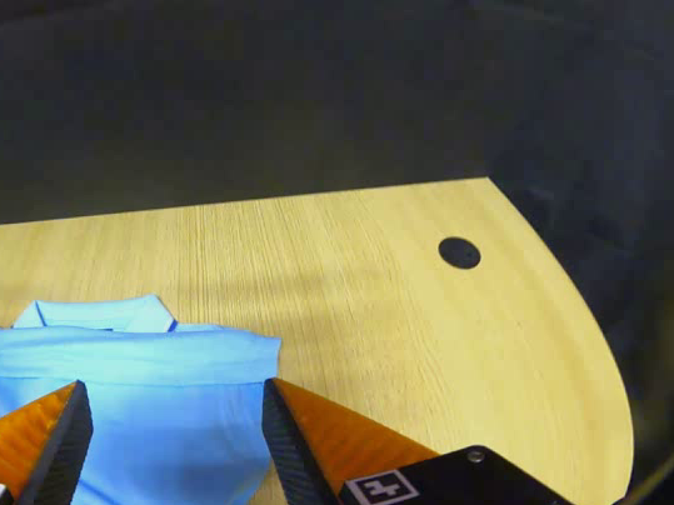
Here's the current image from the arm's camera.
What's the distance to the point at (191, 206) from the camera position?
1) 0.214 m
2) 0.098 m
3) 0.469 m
3
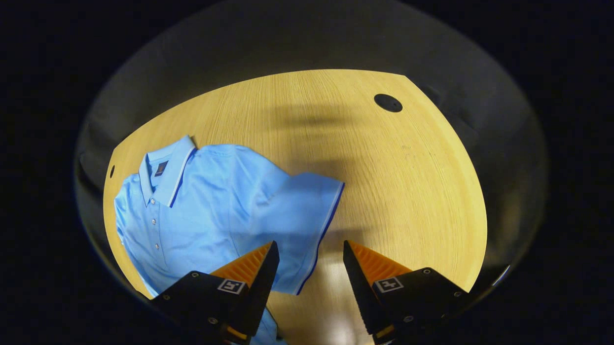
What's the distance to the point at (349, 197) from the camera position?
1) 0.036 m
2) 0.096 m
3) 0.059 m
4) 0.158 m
4
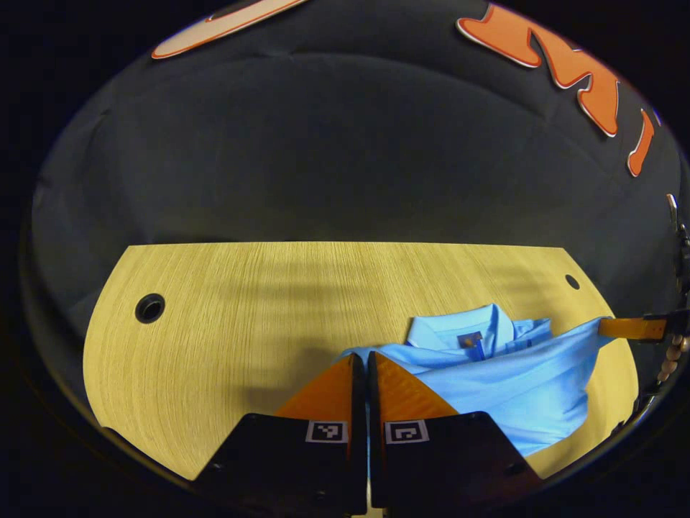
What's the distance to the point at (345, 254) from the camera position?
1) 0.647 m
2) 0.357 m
2
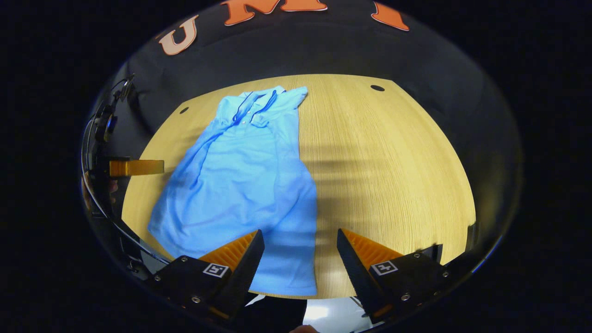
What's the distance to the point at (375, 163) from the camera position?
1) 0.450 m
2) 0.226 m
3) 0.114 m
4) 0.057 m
2
